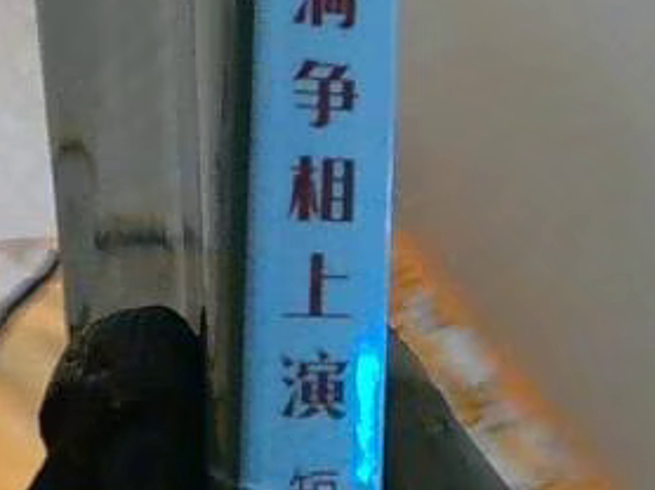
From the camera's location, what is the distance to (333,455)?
0.061 metres

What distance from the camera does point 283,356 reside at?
0.199 ft

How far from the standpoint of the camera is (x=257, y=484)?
0.194 feet

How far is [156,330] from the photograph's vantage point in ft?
0.274

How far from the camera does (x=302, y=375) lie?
6.1 cm

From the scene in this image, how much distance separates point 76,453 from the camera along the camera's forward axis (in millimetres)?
70

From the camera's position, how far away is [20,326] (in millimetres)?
337

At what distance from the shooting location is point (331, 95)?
6.3 cm

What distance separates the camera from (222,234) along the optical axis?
0.206 ft
